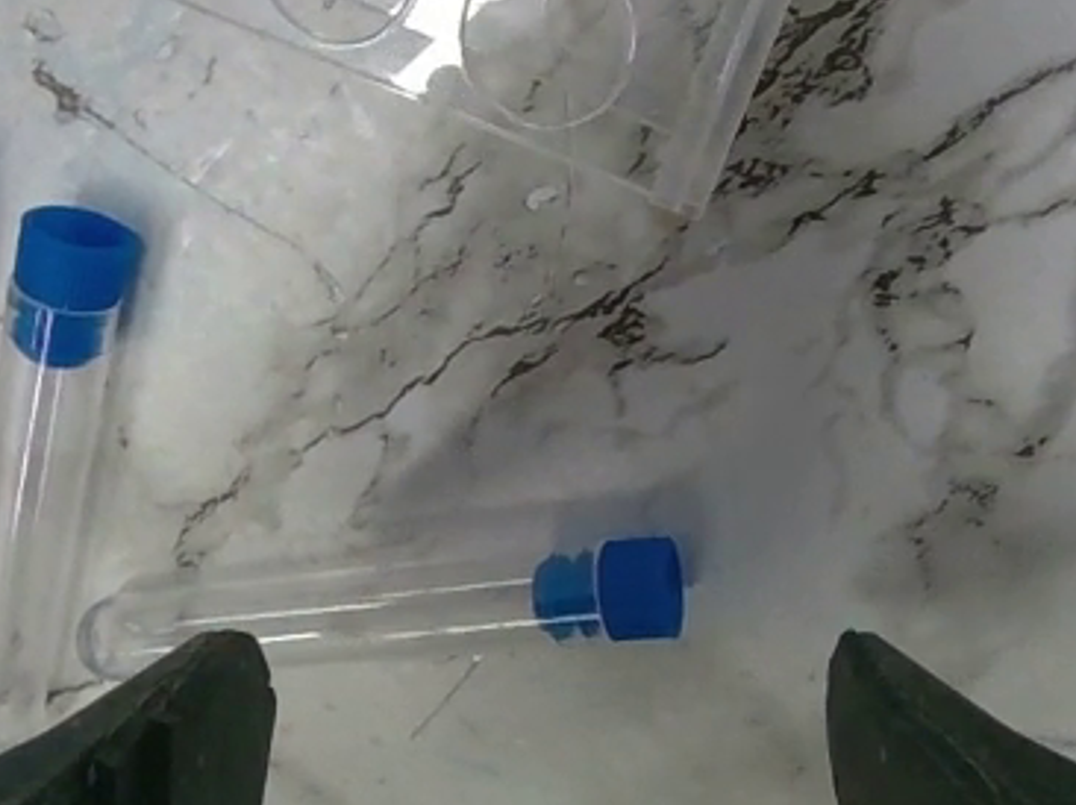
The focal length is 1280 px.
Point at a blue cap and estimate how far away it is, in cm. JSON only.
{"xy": [74, 265], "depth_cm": 14.8}
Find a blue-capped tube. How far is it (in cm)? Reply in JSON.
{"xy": [595, 594], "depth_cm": 15.6}
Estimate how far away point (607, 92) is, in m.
0.14
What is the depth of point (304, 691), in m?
0.18
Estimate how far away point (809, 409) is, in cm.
15.1
